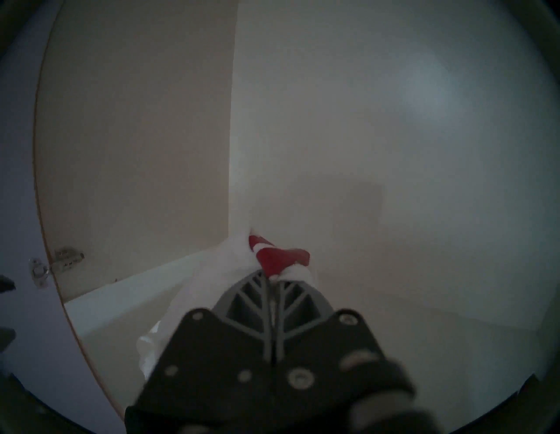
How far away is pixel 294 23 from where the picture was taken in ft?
1.63

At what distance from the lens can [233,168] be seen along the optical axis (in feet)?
2.32

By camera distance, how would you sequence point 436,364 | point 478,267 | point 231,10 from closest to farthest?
point 436,364 → point 478,267 → point 231,10

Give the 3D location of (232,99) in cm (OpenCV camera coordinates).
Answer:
(-14.1, -36.8, 65.5)

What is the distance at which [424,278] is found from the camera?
0.45 m

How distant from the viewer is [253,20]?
0.56m

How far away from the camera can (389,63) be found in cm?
40.2

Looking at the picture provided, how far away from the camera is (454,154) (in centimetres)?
37.4

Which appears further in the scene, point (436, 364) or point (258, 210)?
point (258, 210)

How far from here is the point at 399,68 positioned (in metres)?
0.39

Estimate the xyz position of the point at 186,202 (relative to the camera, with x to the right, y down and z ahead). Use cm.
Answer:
(-26.4, -3.5, 61.2)

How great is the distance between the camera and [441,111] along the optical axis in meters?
0.37

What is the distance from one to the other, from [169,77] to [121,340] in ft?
1.92

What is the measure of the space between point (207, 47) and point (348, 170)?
52.5 centimetres

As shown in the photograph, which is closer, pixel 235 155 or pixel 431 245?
pixel 431 245

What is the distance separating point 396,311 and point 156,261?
618 mm

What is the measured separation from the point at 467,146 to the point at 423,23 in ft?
0.91

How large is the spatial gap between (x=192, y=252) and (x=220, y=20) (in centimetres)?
72.2

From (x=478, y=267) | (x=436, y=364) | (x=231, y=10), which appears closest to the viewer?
(x=436, y=364)

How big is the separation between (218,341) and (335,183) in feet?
1.65

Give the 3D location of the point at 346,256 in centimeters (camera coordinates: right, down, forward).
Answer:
(18.1, 11.1, 54.3)

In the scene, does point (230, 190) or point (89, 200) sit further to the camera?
point (230, 190)

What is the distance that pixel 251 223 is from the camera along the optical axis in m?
0.70
